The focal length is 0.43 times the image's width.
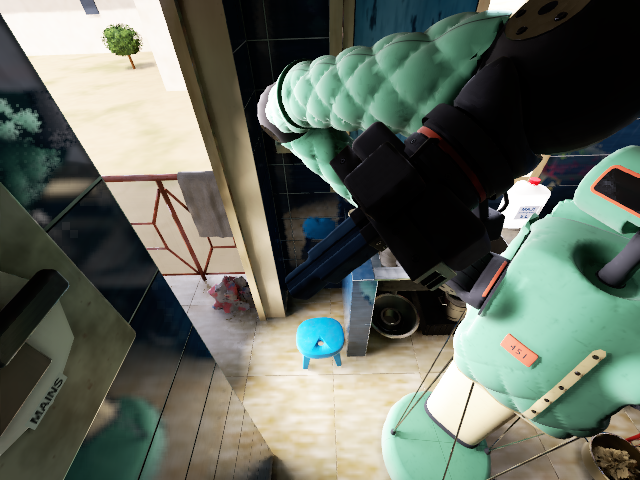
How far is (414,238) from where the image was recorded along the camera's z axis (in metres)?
0.166

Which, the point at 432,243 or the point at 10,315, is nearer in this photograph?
the point at 432,243

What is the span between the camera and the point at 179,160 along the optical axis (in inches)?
189.73

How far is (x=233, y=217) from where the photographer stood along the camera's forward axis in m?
1.549

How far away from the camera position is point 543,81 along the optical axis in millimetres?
140

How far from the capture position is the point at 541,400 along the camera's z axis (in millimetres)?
629

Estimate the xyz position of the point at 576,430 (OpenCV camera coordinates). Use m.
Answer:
(0.557, 0.414, 0.624)

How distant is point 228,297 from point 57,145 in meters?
1.962

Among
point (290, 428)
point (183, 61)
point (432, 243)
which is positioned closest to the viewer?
point (432, 243)

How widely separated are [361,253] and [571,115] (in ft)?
0.436

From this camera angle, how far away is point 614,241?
1.805 feet

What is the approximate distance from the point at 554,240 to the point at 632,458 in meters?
1.892

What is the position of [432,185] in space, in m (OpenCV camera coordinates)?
(0.065, -0.032, 0.167)

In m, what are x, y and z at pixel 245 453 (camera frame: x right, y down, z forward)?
(-0.282, 0.807, 1.087)

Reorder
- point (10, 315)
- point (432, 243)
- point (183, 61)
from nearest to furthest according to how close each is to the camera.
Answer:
1. point (432, 243)
2. point (10, 315)
3. point (183, 61)

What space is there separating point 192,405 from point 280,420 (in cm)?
128.2

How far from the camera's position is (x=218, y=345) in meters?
2.110

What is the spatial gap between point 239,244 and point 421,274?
1616 mm

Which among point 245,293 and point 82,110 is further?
point 82,110

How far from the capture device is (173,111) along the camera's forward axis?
661.3 cm

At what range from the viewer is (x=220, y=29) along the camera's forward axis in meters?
1.014

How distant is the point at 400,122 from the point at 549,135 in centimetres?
11.1

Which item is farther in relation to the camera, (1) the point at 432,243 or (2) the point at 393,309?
(2) the point at 393,309
